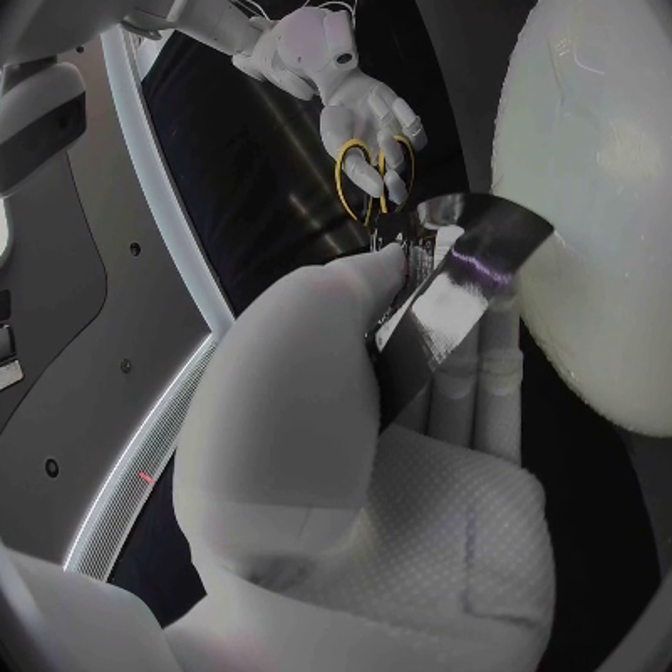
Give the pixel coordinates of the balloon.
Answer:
(629,193)

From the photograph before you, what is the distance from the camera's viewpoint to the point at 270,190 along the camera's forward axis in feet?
4.071

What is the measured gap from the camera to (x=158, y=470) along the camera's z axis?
3.744ft

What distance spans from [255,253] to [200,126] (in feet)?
2.641

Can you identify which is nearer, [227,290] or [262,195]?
[262,195]

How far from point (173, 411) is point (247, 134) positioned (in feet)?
5.013

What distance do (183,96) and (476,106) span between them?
167.4 centimetres

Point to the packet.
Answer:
(453, 267)

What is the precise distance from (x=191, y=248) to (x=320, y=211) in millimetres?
1024

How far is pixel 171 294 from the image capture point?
1368 mm

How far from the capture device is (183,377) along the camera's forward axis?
144.5 centimetres

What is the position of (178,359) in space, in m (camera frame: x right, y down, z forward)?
(-1.152, 0.157, 1.449)

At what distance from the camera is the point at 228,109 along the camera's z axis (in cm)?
99.8

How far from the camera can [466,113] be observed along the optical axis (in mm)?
361

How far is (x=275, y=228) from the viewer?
1.369 m

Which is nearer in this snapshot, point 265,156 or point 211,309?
point 265,156

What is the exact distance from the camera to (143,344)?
1217 mm

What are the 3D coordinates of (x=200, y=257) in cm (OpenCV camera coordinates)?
(-104.9, -46.4, 153.5)

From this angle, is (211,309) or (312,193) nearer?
(312,193)
